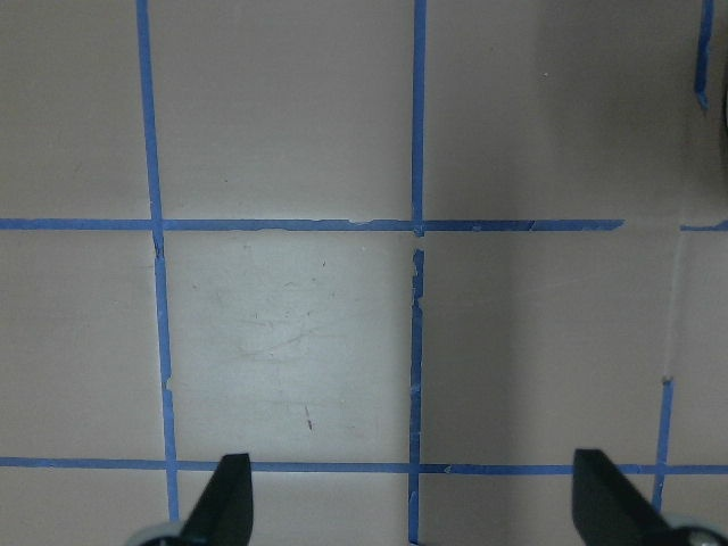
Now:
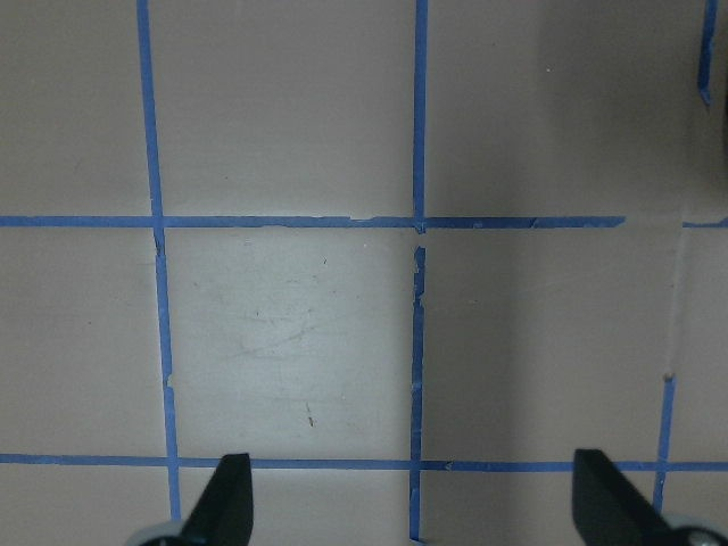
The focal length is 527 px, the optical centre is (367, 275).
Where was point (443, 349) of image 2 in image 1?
[441, 352]
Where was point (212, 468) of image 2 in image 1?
[210, 471]
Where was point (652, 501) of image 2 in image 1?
[651, 501]
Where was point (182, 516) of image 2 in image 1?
[181, 518]
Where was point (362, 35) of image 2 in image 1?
[361, 39]
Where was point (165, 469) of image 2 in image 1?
[163, 472]
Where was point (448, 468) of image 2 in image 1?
[447, 471]
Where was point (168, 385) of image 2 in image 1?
[167, 387]
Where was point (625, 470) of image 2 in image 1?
[624, 472]
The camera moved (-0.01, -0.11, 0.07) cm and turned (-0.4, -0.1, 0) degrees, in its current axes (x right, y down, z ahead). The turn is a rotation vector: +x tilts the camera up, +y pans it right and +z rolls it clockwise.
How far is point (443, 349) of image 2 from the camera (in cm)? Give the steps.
In image 1: (441, 352)
Lens distortion: small
With the camera's turn undone = (441, 352) rotated by (0.4, 0.1, 0) degrees = (442, 348)
Parallax in x = 442 - 443 = -1 px, too small to triangulate
Depth ≈ 50.2 cm
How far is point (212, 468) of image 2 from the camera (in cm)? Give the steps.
In image 1: (210, 471)
Lens distortion: small
With the camera's turn undone = (210, 471) rotated by (0.4, 0.1, 0) degrees = (211, 467)
Parallax in x = 211 - 212 = -1 px, too small to triangulate
Depth ≈ 52.7 cm
